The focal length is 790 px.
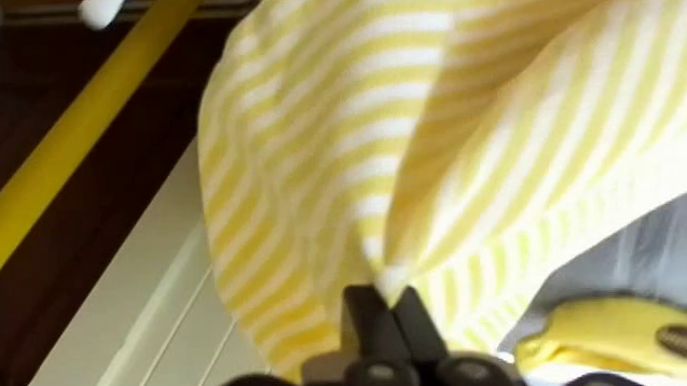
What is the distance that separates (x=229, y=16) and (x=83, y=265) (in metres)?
0.723

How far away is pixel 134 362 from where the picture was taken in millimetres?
994

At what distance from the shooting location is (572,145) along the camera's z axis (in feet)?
0.564

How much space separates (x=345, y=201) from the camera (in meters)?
0.171

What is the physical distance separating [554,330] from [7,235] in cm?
61.9

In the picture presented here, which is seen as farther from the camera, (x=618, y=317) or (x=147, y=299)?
(x=147, y=299)

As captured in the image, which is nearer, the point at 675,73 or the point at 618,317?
the point at 675,73

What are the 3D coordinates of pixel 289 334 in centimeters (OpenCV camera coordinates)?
(-1.3, 3.4, 18.5)

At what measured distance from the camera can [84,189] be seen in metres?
1.413

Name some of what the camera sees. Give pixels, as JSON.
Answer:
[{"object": "towel", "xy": [550, 116]}]

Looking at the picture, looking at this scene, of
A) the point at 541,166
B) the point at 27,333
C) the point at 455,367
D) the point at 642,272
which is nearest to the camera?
the point at 455,367

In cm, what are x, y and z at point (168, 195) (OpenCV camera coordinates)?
(-27.6, 0.4, 122.4)

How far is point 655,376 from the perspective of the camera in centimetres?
73.1

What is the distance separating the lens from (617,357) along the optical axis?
0.728 metres

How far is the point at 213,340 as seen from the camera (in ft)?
3.276

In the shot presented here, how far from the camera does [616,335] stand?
0.715 meters

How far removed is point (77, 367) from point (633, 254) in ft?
2.238

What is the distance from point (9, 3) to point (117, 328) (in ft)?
4.294
